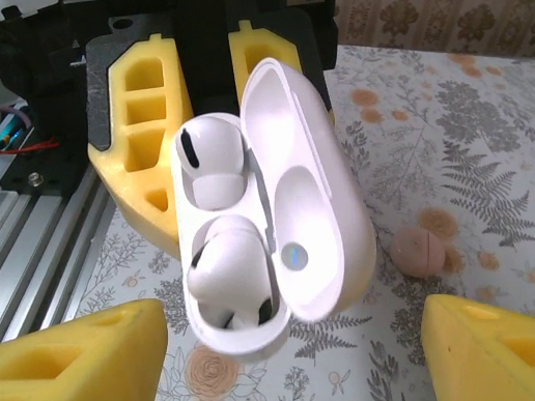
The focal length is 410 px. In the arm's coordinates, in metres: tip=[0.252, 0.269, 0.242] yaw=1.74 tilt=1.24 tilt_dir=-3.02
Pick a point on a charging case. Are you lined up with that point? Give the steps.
Charging case: pixel (315, 227)
Where the gripper would land if it went straight down: (295, 316)
Error right in the picture ~ 0.001 m
Error up in the picture ~ 0.003 m
Picture right, in the arm's axes = (cos(yaw), sin(yaw)) = (cos(1.74), sin(1.74)) = (-0.168, 0.986)
Picture up, in the arm's axes = (-sin(yaw), cos(yaw)) = (-0.986, -0.168)
Move = error right * picture right + error up * picture up = 0.001 * (-0.168, 0.986) + 0.003 * (-0.986, -0.168) = (-0.003, 0.000) m
Goal = tip + move = (0.252, 0.269) + (-0.003, 0.000) = (0.249, 0.269) m
Length of the move = sqrt((-0.003)**2 + 0.000**2) = 0.003 m
Lined up (within 0.02 m)? 0.003 < 0.02, so yes
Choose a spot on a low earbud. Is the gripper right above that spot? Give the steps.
Low earbud: pixel (209, 142)
Where the gripper would land if it went straight down: (295, 316)
Error right in the picture ~ -0.021 m
Error up in the picture ~ 0.026 m
Picture right, in the arm's axes = (cos(yaw), sin(yaw)) = (cos(1.74), sin(1.74)) = (-0.168, 0.986)
Picture up, in the arm's axes = (-sin(yaw), cos(yaw)) = (-0.986, -0.168)
Move = error right * picture right + error up * picture up = -0.021 * (-0.168, 0.986) + 0.026 * (-0.986, -0.168) = (-0.022, -0.025) m
Goal = tip + move = (0.252, 0.269) + (-0.022, -0.025) = (0.230, 0.244) m
Length of the move = sqrt((-0.022)**2 + (-0.025)**2) = 0.033 m
Lined up (within 0.02 m)? 0.033 >= 0.02, so no
